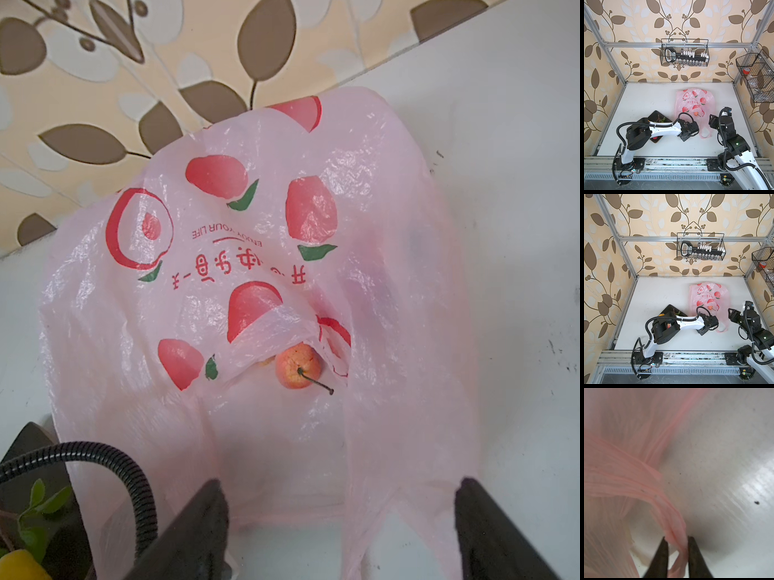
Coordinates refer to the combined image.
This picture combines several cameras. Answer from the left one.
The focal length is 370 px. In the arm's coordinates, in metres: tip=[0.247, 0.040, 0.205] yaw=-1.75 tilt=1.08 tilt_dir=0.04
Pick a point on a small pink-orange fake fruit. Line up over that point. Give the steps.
Small pink-orange fake fruit: pixel (295, 367)
Where the gripper would land: (447, 525)
Error right in the picture ≈ -0.101 m
Error up in the picture ≈ 0.106 m
Picture right, in the arm's axes = (cos(yaw), sin(yaw)) = (cos(-1.75), sin(-1.75)) = (-0.178, -0.984)
Picture up, in the arm's axes = (-sin(yaw), cos(yaw)) = (0.984, -0.178)
Move = error right × picture right + error up × picture up = -0.101 × (-0.178, -0.984) + 0.106 × (0.984, -0.178) = (0.122, 0.081) m
Target = tip + move = (0.247, 0.040) + (0.122, 0.081) = (0.369, 0.121) m
Distance to move = √(0.122² + 0.081²) = 0.146 m
Lined up before the move (within 0.02 m)? 0.146 ≥ 0.02, so no
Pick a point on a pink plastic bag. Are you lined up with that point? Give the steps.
Pink plastic bag: pixel (256, 251)
Where the gripper would land: (447, 525)
Error right in the picture ≈ -0.105 m
Error up in the picture ≈ 0.172 m
Picture right, in the arm's axes = (cos(yaw), sin(yaw)) = (cos(-1.75), sin(-1.75)) = (-0.178, -0.984)
Picture up, in the arm's axes = (-sin(yaw), cos(yaw)) = (0.984, -0.178)
Move = error right × picture right + error up × picture up = -0.105 × (-0.178, -0.984) + 0.172 × (0.984, -0.178) = (0.188, 0.073) m
Target = tip + move = (0.247, 0.040) + (0.188, 0.073) = (0.435, 0.113) m
Distance to move = √(0.188² + 0.073²) = 0.202 m
Lined up (within 0.02 m)? 0.202 ≥ 0.02, so no
